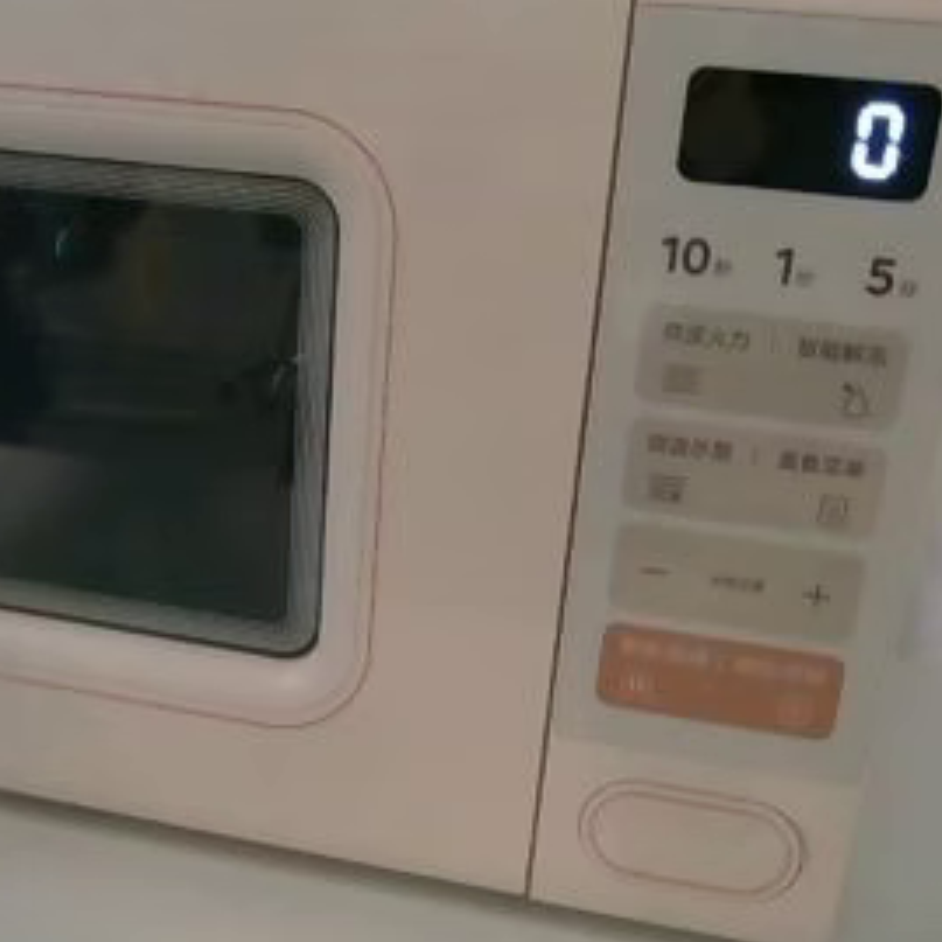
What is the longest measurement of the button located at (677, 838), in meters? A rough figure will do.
Roughly 0.06 m.
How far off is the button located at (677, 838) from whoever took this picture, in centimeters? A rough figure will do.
That's 36 cm.
